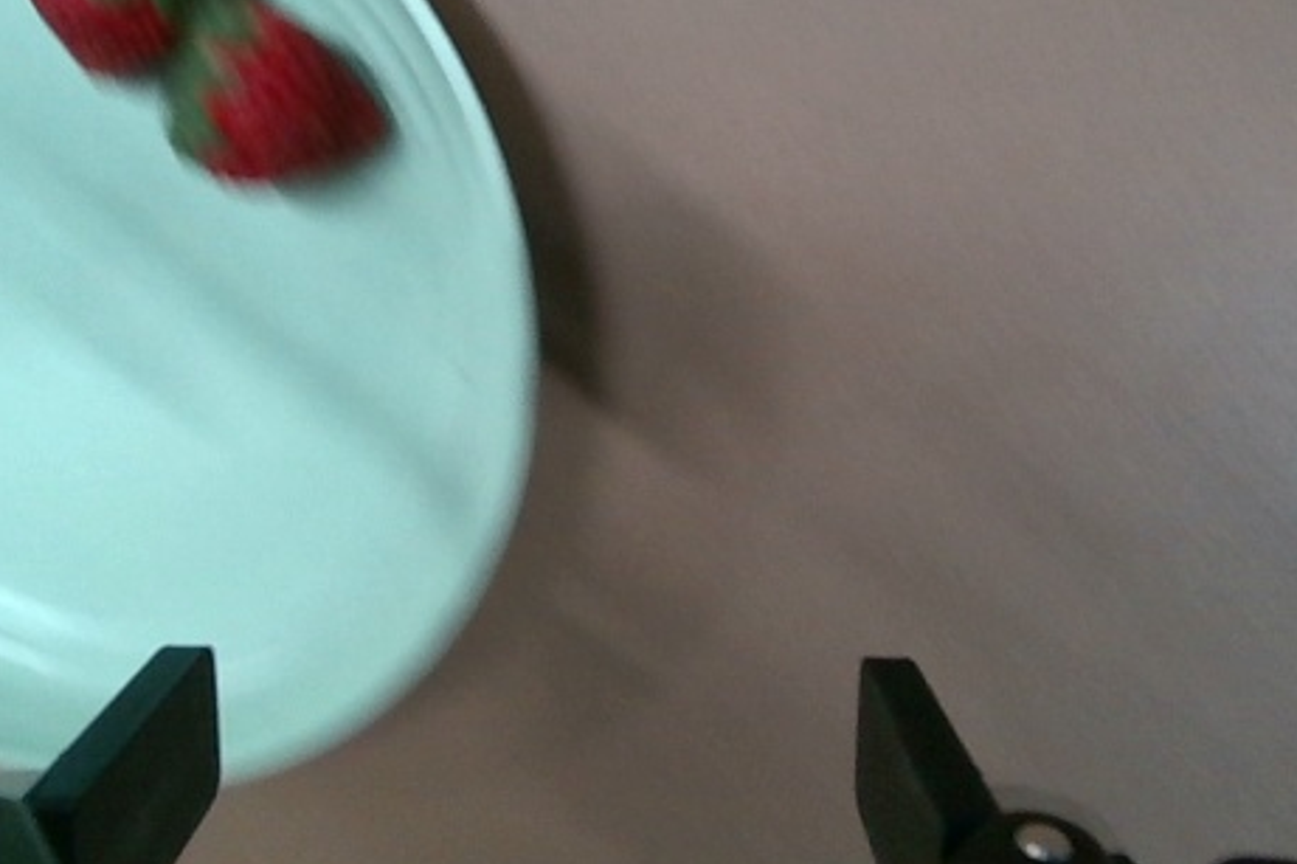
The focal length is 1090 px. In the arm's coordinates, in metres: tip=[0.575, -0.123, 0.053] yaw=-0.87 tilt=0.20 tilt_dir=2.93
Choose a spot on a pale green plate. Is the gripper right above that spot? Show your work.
Pale green plate: at (37, 462)
Spot straight below the gripper: (601, 555)
Offset right in the image ≈ -0.121 m
Offset up in the image ≈ 0.016 m
Image right, in the arm's axes = (cos(yaw), sin(yaw)) = (cos(-0.87), sin(-0.87)) = (0.645, -0.764)
Image up, in the arm's axes = (-sin(yaw), cos(yaw)) = (0.764, 0.645)
Move = offset right × image right + offset up × image up = -0.121 × (0.645, -0.764) + 0.016 × (0.764, 0.645) = (-0.066, 0.103) m
Target = tip + move = (0.575, -0.123) + (-0.066, 0.103) = (0.509, -0.020) m
Distance to move = √((-0.066)² + 0.103²) = 0.122 m
Lined up (within 0.02 m)? 0.122 ≥ 0.02, so no
